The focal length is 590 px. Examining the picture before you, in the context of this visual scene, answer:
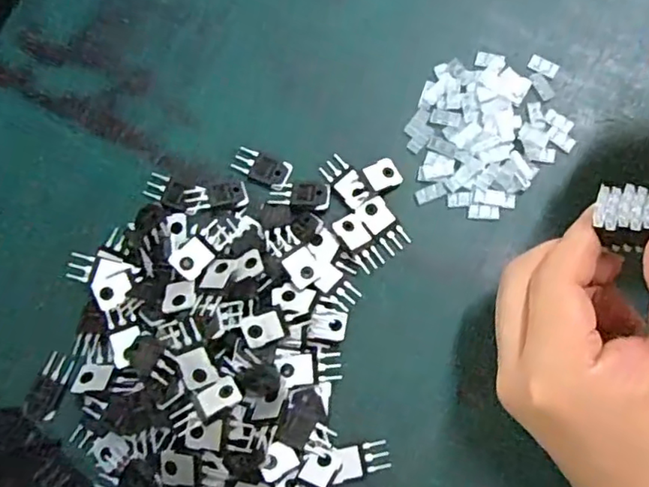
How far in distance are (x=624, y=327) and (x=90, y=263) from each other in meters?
0.261

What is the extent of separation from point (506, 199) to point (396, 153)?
6.3 cm

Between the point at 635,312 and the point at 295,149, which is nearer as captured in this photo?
the point at 635,312

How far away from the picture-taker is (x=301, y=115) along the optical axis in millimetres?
321

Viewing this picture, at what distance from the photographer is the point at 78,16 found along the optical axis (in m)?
0.350

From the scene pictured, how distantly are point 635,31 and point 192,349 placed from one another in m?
0.286

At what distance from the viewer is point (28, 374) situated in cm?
31.6

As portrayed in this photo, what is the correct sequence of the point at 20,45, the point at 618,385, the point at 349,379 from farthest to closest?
the point at 20,45
the point at 349,379
the point at 618,385

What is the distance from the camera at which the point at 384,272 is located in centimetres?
29.8

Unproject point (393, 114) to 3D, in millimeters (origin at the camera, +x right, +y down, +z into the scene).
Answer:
(38, -70, 316)

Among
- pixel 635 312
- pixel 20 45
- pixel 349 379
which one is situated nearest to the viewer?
pixel 635 312

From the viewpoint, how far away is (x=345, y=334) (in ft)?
0.950

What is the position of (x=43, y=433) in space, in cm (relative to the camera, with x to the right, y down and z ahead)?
(-13.7, 9.4, 30.9)

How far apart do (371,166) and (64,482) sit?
21.6 centimetres

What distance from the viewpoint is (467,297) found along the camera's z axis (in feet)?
0.961

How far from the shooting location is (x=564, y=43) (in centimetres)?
31.0

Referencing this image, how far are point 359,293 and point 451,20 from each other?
163 millimetres

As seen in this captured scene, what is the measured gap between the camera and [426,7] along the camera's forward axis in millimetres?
326

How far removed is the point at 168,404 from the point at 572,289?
0.184 m

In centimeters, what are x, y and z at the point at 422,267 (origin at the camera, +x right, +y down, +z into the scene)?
(5.1, 1.2, 29.7)

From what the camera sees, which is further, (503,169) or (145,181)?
(145,181)

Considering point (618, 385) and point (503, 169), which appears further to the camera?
point (503, 169)

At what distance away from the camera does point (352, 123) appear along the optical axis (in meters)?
0.317
